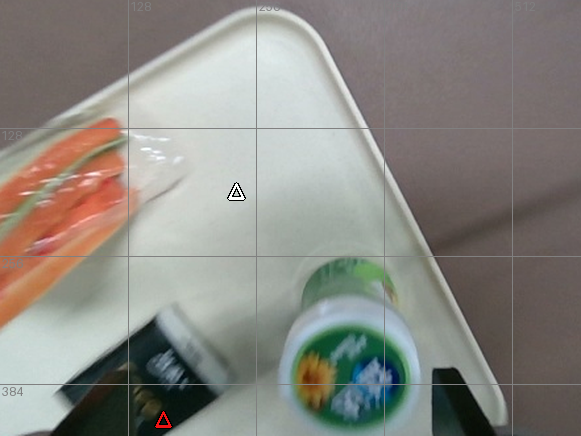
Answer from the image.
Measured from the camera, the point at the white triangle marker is two hundred seventy millimetres away.
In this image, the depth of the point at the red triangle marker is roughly two hundred seventy-one millimetres.
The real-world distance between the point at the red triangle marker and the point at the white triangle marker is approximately one hundred twenty-five millimetres.
